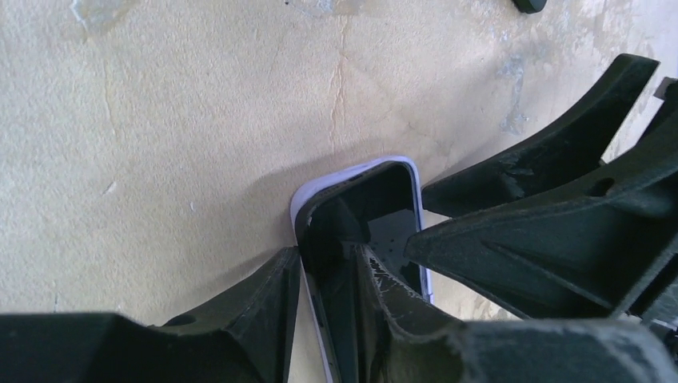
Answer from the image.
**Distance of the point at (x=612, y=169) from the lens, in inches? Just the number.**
4.6

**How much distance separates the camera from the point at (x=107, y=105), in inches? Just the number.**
4.6

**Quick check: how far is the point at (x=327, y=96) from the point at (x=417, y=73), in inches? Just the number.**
2.4

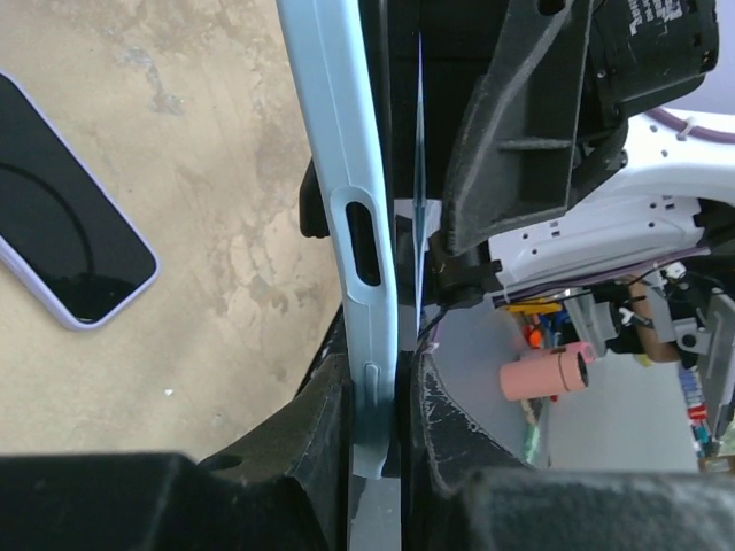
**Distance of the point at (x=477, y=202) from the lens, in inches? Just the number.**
4.5

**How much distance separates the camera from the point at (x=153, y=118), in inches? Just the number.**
15.6

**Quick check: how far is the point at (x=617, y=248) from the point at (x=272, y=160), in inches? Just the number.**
13.8

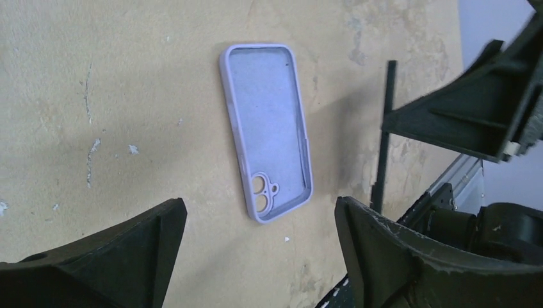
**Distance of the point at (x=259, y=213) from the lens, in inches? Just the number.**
9.8

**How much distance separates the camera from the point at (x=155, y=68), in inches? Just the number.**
7.4

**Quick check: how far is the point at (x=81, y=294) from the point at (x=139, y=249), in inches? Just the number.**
1.1

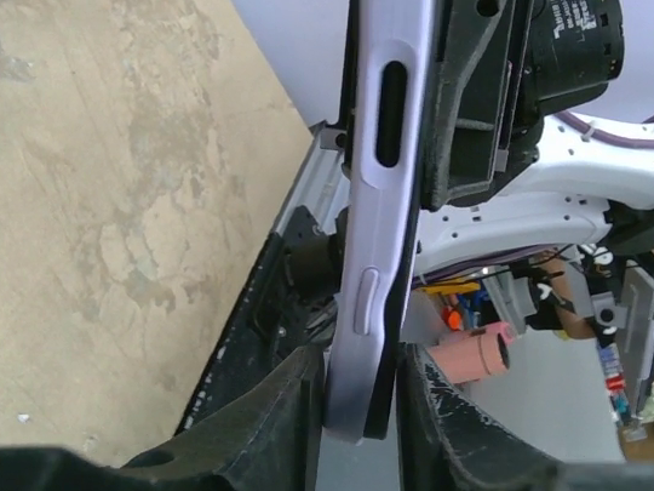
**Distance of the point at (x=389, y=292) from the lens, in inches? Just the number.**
4.6

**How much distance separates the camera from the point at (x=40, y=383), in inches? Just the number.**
12.8

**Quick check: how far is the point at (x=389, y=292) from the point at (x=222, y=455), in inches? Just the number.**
2.2

